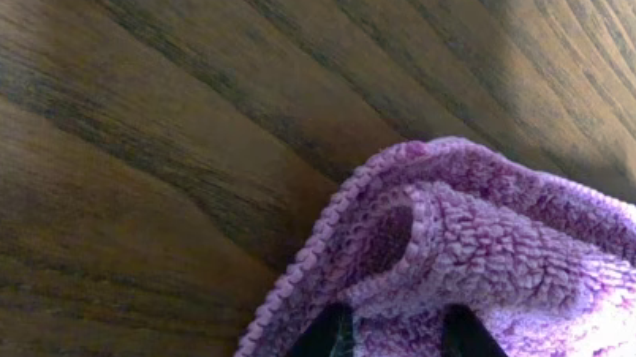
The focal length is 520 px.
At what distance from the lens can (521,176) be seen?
0.360 ft

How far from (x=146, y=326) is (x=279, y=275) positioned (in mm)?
22

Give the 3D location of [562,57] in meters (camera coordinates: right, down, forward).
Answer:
(0.060, -0.030, 0.119)

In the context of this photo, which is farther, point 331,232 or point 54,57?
point 331,232

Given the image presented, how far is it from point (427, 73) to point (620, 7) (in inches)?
2.82

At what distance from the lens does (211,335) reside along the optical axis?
0.089 metres

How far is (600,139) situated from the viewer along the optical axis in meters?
0.137

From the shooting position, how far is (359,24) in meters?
0.087

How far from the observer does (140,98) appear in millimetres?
74

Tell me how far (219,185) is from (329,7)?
34mm

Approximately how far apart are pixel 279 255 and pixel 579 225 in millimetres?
80

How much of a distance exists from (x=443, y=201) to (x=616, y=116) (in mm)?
86

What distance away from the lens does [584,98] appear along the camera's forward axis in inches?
5.04

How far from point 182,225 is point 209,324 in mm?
18

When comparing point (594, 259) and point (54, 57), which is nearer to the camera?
point (54, 57)

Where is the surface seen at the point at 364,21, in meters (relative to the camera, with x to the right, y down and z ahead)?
(0.008, -0.027, 0.088)

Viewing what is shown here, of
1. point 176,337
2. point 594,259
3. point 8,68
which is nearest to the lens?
point 8,68

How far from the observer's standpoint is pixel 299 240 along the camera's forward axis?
9.3 cm

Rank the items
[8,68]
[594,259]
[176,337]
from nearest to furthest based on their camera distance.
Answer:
[8,68]
[176,337]
[594,259]

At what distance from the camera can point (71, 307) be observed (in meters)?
0.076

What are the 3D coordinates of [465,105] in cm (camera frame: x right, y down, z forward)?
(3.1, -1.6, 10.6)

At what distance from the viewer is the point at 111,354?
0.081m

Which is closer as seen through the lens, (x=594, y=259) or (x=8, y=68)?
(x=8, y=68)
